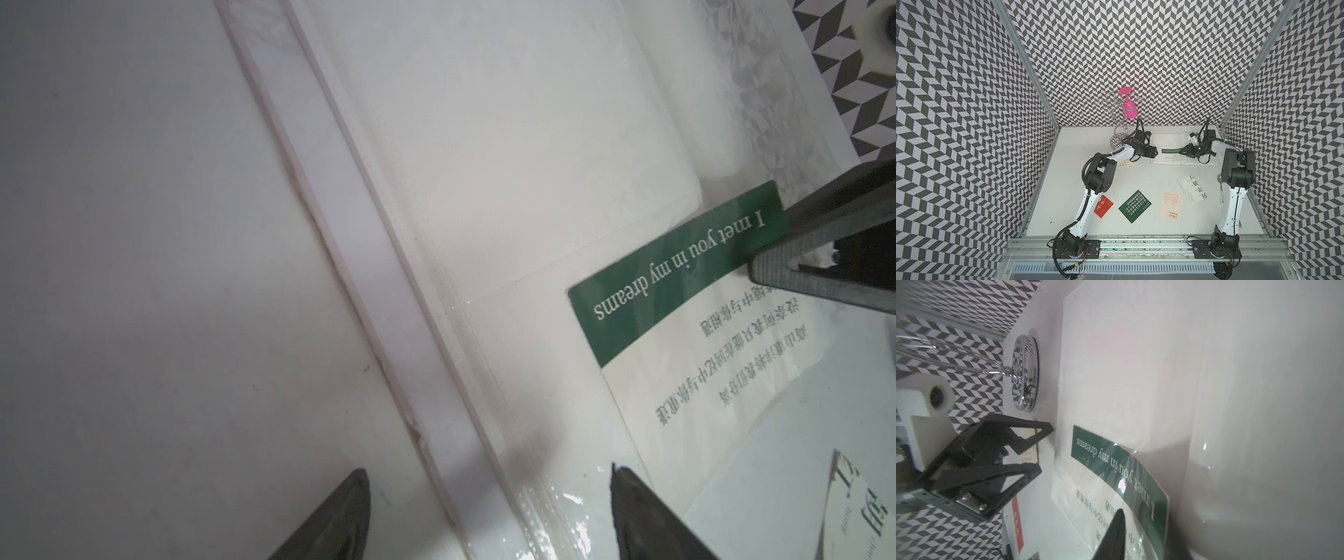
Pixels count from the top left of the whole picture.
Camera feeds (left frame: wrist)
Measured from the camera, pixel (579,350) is 13.1 cm away.
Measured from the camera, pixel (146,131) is 9.8 cm away.
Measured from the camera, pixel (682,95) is 19.7 cm away.
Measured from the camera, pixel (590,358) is 13.2 cm away.
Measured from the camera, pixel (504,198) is 12.7 cm away.
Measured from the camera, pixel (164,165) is 9.8 cm away.
